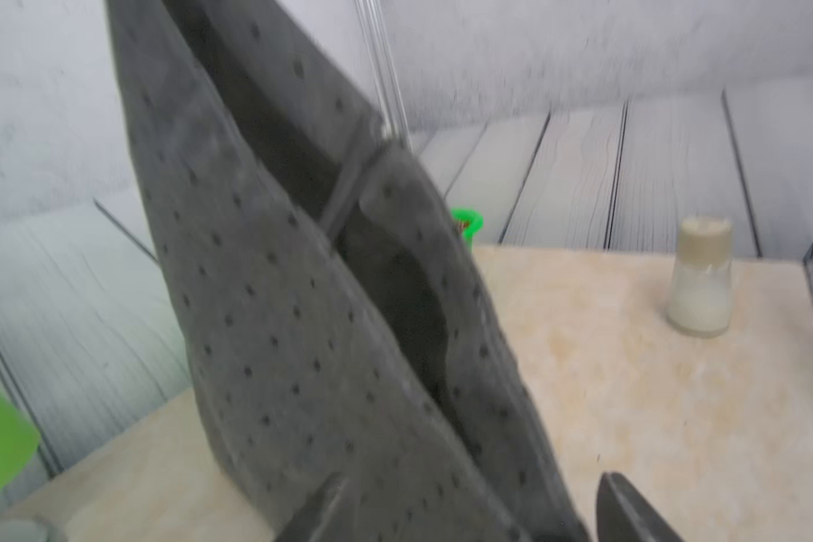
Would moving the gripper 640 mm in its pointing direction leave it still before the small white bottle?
no

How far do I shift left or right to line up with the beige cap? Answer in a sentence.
My estimate is 249 mm right.

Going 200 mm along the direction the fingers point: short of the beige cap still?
yes

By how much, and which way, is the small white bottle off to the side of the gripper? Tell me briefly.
Close to 255 mm right.

